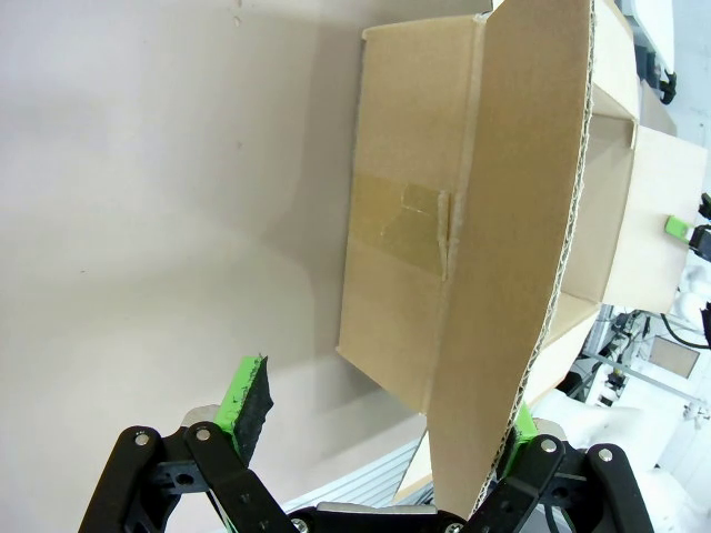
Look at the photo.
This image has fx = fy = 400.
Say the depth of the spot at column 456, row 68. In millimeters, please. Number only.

192

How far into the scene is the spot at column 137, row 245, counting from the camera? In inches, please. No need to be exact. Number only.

8

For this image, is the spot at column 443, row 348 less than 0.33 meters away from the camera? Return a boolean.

True

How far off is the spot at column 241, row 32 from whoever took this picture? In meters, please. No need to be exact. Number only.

0.20

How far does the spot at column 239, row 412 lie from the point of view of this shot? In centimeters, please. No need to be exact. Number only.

11

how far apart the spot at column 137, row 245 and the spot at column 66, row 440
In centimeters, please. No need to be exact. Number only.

15

